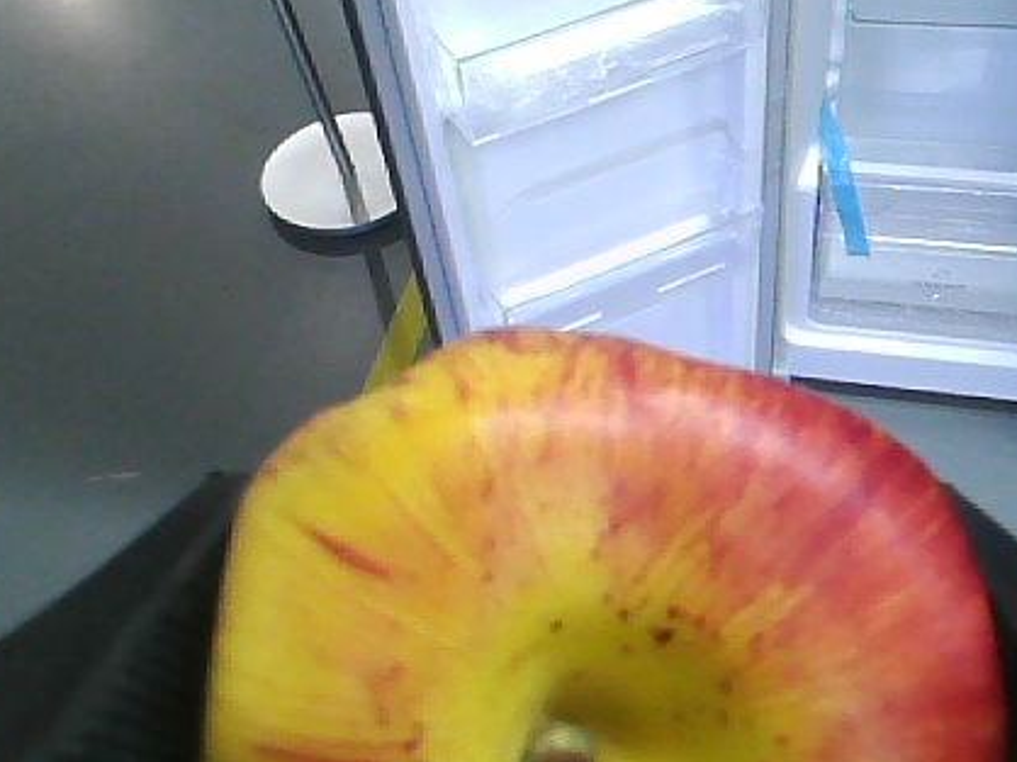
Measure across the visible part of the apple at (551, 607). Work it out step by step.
True size ≈ 5.7 cm
Endpoints: (222, 607), (989, 607)
Apparent size = 989 − 222 = 767 px
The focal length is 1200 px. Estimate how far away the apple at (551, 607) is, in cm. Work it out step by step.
Distance from the camera = focal length × true size / apparent size = 1200 × 5.7 / 767 = 8.9 cm
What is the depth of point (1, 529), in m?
1.545
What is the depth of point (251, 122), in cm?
209.4
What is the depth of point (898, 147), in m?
1.646
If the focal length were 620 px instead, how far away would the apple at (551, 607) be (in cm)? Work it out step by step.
Distance from the camera = focal length × true size / apparent size = 620 × 5.7 / 767 = 4.6 cm
